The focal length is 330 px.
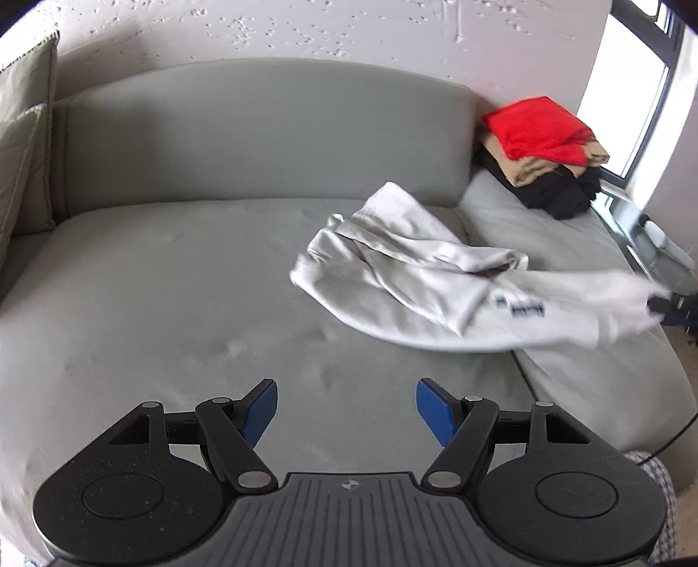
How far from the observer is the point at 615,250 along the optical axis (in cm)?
41.2

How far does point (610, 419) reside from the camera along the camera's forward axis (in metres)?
0.265

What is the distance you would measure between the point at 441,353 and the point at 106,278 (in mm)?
447

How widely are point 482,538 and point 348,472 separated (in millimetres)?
216

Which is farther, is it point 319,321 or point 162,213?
point 162,213

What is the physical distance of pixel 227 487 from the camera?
5.9 centimetres

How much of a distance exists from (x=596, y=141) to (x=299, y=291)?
60.5 cm

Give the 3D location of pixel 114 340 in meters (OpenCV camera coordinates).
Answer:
(-0.268, 0.038, 0.291)

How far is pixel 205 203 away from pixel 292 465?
44.7 centimetres

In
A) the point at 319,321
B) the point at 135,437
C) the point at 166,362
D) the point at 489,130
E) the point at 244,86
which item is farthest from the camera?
the point at 489,130

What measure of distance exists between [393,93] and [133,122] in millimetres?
486

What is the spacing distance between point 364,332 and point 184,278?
235 millimetres

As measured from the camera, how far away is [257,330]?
1.104 feet

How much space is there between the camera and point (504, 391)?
30.7 cm

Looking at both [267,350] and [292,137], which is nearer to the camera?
[267,350]

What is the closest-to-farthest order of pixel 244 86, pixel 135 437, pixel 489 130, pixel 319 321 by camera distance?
pixel 135 437, pixel 319 321, pixel 244 86, pixel 489 130

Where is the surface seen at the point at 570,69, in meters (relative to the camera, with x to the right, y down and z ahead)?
(0.524, -0.571, 0.482)

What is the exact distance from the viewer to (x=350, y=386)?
0.300 metres

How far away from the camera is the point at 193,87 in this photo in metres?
0.425

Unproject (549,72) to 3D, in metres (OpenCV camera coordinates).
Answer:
(0.458, -0.548, 0.498)

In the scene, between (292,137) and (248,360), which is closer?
(248,360)

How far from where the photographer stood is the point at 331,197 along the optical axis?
54.8 centimetres

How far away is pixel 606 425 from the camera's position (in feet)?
0.868
